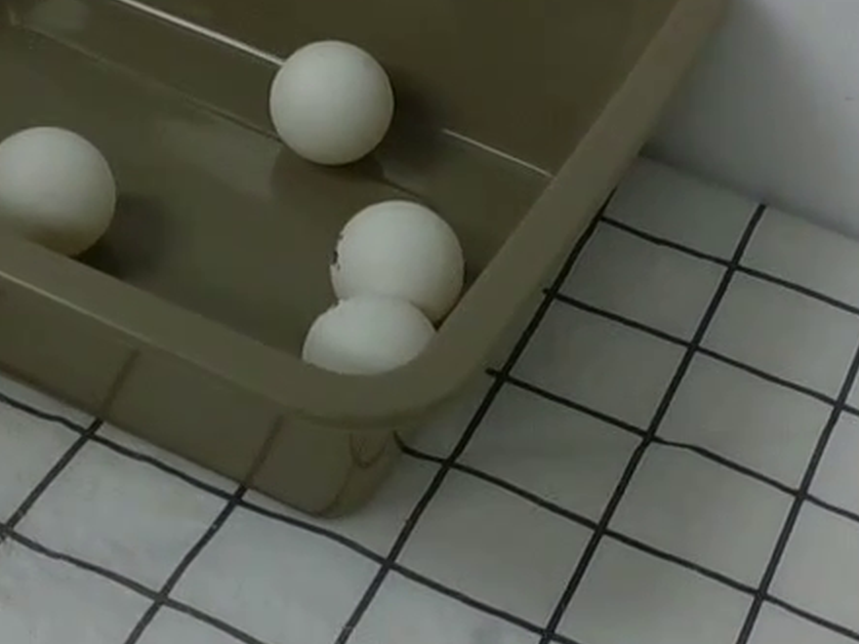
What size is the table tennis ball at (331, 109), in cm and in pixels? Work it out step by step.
Actual span ≈ 3.9 cm
Edge pixels: (331, 41), (331, 164)
Span in pixels = 164 - 41 = 123 px
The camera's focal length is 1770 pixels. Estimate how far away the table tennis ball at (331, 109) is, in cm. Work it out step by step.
Distance from the camera = focal length × actual span / span in pixels = 1770 × 3.9 / 123 = 56.1 cm
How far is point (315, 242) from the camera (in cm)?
56.4
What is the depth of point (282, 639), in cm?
46.5
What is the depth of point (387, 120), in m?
0.582
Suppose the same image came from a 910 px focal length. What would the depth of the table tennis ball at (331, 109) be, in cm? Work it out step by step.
Distance from the camera = focal length × actual span / span in pixels = 910 × 3.9 / 123 = 28.9 cm
